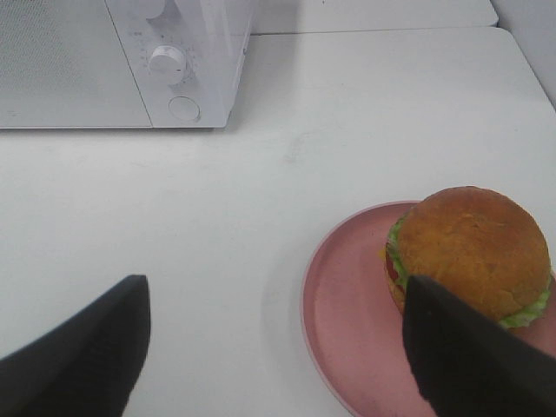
Say which is more distant from the camera: point column 374, row 226 or point column 85, row 124. Answer in a sentence.
Point column 85, row 124 is the more distant one.
Compute the depth of point column 169, row 75 in camera coordinates. Answer in centimeters. Answer in a sentence.
It's about 45.7 cm away.
Any idea how far point column 85, row 124 is from point column 169, row 293 (centimeters)? Tell me briefly.
Somewhere around 26.6 cm.
Any idea how far point column 169, row 75 is from point column 209, row 14 (centimeters)? Tell me briefly.
~7.4 cm
Say whether point column 483, row 124 sits closer to the lens than point column 201, row 265 does.
No
How far does point column 201, row 265 sit from point column 374, row 226 (centimeters)? Tell me briefly.
17.0 cm
How much distance separates the camera from point column 209, row 14 (centimeters)? Answer in a sentence.
Its depth is about 44.2 cm.
I want to know how far point column 169, row 293 is from the camera. Answer in centimeters. Tell me briefly.
Roughly 40.3 cm from the viewpoint.
